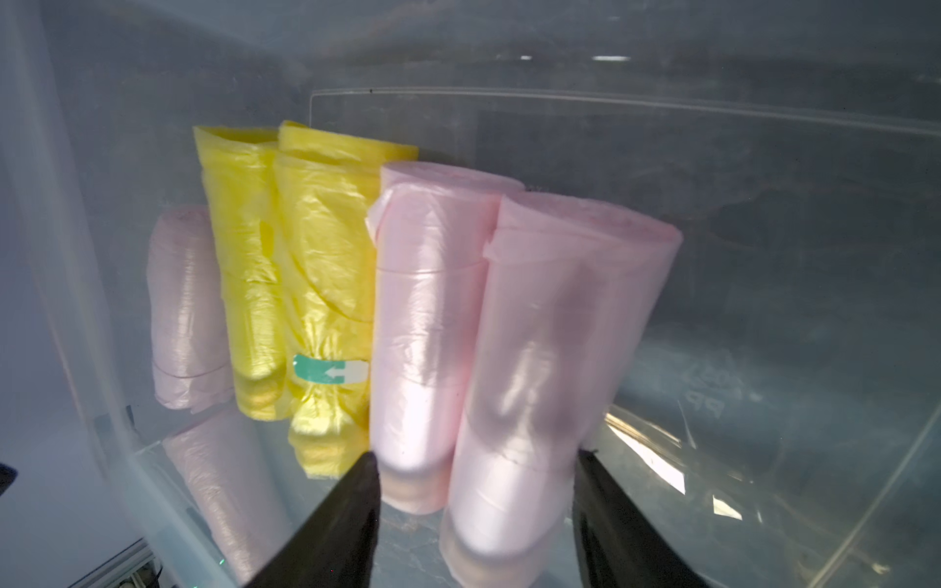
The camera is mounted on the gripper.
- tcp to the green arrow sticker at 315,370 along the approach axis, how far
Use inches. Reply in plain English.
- The approach-axis offset between the TCP and the green arrow sticker at 315,370 is 1.4 inches.
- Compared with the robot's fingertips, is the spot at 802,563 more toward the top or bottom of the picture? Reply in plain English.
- The spot at 802,563 is nearer the bottom of the picture than the robot's fingertips.
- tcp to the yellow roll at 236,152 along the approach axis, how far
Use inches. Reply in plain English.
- The approach-axis offset between the TCP and the yellow roll at 236,152 is 2.6 inches.
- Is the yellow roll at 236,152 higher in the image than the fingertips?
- Yes.
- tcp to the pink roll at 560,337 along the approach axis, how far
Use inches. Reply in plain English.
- The approach-axis offset between the TCP and the pink roll at 560,337 is 0.2 inches.
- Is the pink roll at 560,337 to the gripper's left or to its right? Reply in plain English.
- Aligning the TCP with the pink roll at 560,337 requires a shift to the right.
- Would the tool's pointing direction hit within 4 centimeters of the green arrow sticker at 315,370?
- No
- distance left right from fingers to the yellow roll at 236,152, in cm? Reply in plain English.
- Lining my fingers up with the yellow roll at 236,152 takes a sideways move of 8.8 centimeters left.
